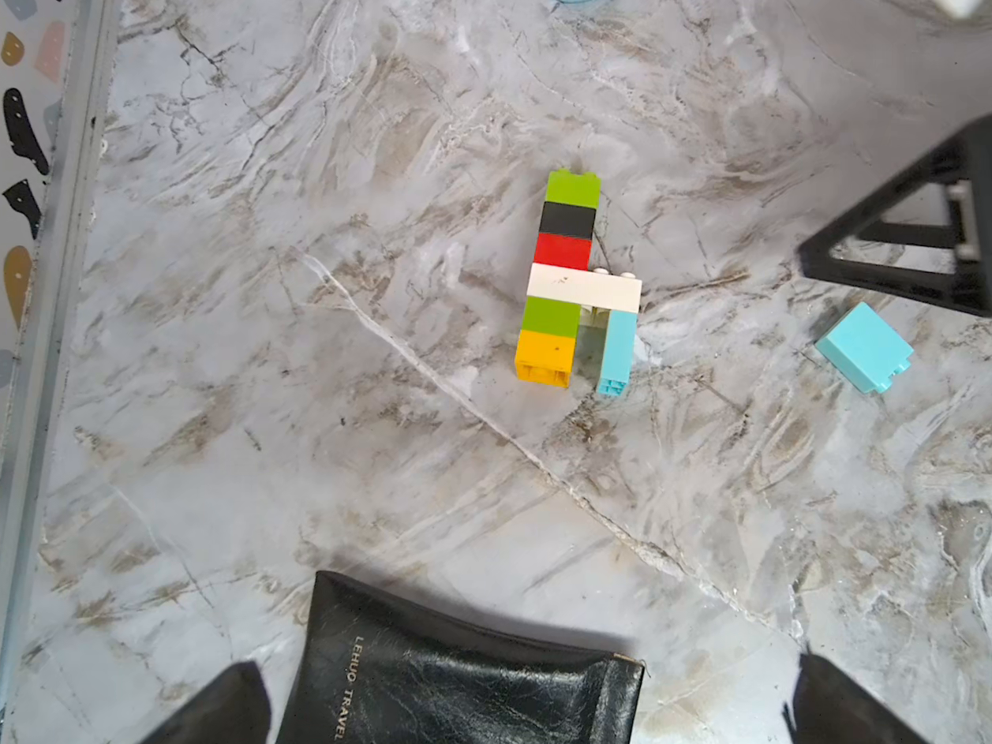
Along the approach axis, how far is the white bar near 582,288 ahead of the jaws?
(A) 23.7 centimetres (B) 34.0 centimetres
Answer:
(A)
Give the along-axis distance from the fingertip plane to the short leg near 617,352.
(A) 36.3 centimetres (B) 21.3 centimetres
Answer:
(B)
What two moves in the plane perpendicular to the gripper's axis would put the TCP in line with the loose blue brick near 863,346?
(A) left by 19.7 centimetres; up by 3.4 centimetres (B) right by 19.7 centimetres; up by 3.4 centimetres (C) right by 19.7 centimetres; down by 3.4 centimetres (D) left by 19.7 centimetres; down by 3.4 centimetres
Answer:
(C)
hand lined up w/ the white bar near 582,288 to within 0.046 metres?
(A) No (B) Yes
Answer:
(B)
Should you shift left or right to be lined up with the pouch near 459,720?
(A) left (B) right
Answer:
(A)
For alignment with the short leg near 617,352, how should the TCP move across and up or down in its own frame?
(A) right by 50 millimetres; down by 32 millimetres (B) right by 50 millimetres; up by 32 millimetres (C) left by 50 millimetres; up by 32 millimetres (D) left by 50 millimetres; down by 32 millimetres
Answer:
(A)
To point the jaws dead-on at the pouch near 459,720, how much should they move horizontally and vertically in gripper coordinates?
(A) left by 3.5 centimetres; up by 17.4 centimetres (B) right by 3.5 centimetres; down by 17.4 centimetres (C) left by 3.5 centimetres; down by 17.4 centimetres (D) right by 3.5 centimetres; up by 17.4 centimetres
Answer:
(C)
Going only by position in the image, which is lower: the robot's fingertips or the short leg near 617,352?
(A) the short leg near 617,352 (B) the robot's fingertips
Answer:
(B)
